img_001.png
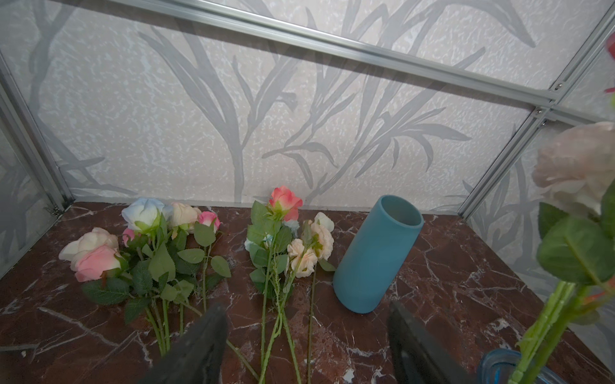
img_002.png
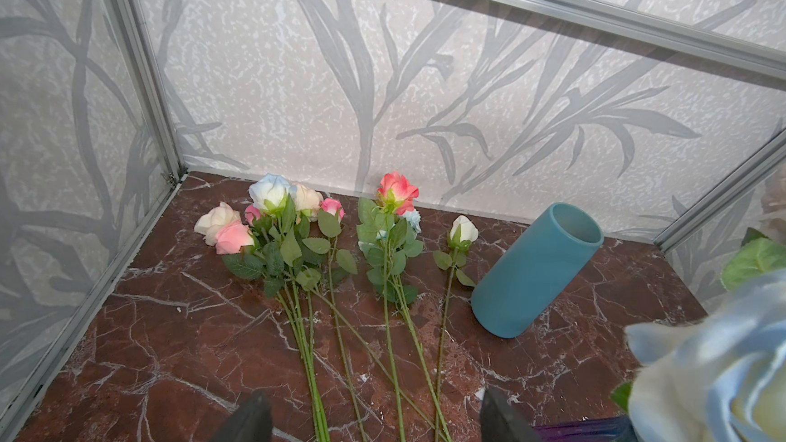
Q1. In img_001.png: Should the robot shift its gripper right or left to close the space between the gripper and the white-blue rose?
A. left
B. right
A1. A. left

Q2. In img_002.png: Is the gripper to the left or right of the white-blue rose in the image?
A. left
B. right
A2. A. left

